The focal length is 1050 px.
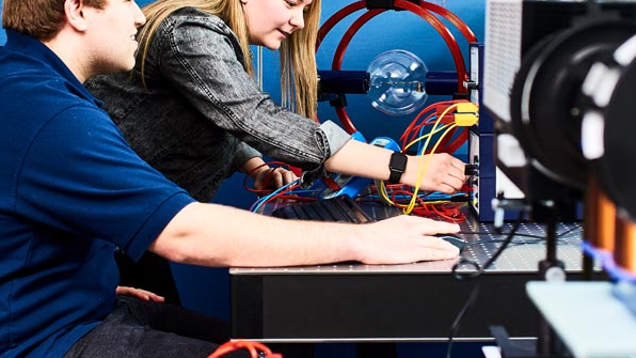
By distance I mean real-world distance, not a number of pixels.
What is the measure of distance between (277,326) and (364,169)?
590mm

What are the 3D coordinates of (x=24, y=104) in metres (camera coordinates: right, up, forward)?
(-0.44, 0.11, 1.60)

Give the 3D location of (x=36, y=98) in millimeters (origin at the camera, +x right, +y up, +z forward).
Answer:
(-420, 120, 1606)

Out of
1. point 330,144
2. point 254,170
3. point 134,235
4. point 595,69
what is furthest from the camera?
point 254,170

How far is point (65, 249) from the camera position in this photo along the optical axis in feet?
5.48

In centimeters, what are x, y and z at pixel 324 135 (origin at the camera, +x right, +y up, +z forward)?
(1, 9, 217)

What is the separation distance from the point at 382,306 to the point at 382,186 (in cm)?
64

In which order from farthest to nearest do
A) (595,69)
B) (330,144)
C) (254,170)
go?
(254,170)
(330,144)
(595,69)

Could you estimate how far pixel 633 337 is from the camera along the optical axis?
648 millimetres

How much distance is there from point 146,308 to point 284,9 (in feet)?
2.54

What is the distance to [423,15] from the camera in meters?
2.49

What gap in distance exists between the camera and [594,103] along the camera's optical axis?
0.65 meters

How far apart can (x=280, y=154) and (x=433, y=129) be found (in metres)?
0.32

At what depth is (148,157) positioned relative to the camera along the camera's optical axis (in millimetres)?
2388

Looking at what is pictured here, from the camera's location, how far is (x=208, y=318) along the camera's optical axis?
7.44ft

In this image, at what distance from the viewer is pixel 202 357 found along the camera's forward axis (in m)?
1.63

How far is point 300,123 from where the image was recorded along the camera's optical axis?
217 cm

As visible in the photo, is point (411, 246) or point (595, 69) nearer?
point (595, 69)

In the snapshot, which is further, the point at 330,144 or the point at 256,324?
the point at 330,144

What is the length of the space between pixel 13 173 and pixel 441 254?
685 millimetres

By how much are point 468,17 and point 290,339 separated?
1.69m

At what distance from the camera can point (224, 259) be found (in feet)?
5.45

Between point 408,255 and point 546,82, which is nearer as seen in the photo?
point 546,82
